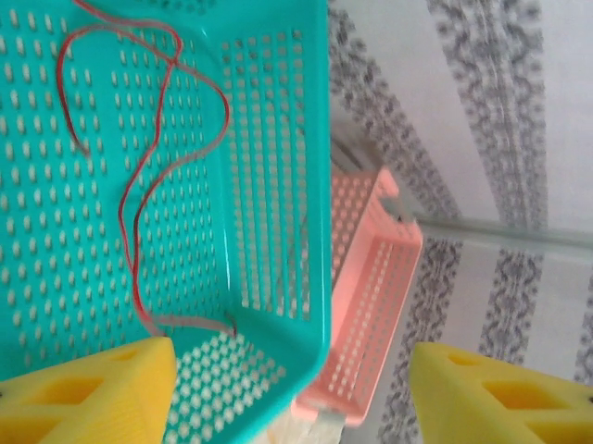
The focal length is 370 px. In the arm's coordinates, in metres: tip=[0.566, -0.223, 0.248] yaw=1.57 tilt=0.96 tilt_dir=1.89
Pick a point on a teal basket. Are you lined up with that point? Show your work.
Teal basket: pixel (235, 235)
Where the gripper would land, going straight down: (8, 238)
Offset right in the picture ≈ 0.178 m
Offset up in the picture ≈ -0.027 m
Picture right, in the arm's axes = (cos(yaw), sin(yaw)) = (cos(1.57), sin(1.57)) = (0.001, 1.000)
Picture up, in the arm's axes = (-sin(yaw), cos(yaw)) = (-1.000, 0.001)
Move = offset right × picture right + offset up × picture up = 0.178 × (0.001, 1.000) + (-0.027) × (-1.000, 0.001) = (0.027, 0.178) m
Goal = tip + move = (0.566, -0.223) + (0.027, 0.178) = (0.593, -0.045) m
Length of the move = √(0.027² + 0.178²) = 0.180 m
Lined up (within 0.02 m)? 0.180 ≥ 0.02, so no
